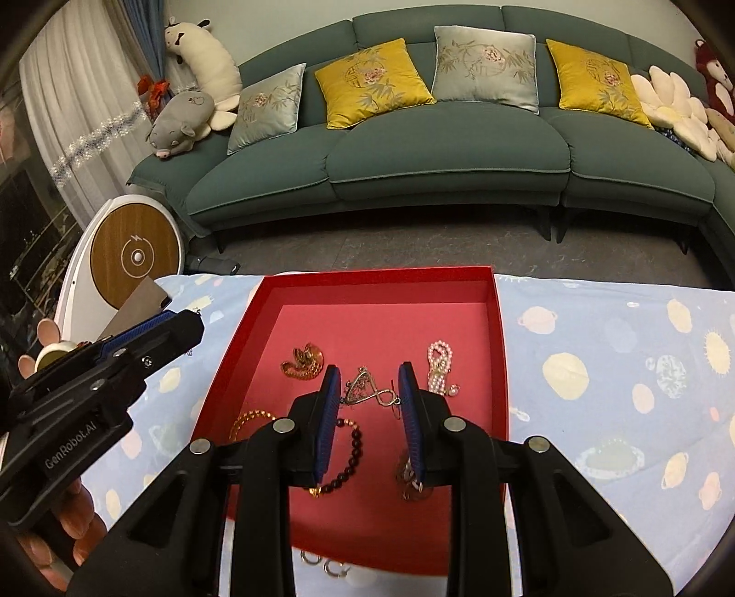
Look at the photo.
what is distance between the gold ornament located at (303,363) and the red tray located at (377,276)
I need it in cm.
11.0 centimeters
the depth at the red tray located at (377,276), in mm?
270 millimeters
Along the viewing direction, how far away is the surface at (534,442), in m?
0.065 meters
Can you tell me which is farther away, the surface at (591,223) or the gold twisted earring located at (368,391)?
the surface at (591,223)
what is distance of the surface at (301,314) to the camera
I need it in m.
0.318 meters
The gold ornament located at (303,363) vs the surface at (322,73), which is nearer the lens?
the gold ornament located at (303,363)
